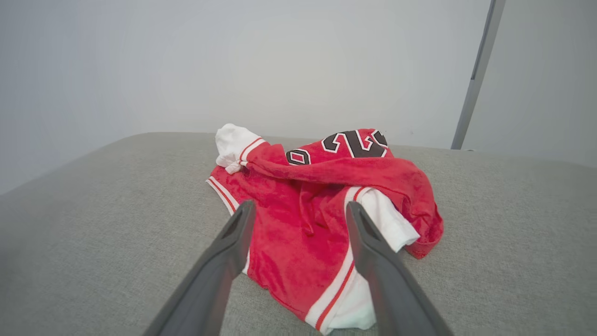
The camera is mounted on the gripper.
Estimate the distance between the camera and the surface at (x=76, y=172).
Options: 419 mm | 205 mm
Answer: 419 mm
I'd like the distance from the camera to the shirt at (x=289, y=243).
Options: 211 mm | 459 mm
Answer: 211 mm
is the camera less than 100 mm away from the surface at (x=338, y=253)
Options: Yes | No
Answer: No
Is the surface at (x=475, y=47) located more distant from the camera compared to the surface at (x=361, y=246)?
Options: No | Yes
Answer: Yes
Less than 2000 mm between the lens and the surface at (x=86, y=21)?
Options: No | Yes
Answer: Yes
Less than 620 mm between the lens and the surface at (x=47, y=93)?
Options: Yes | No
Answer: No
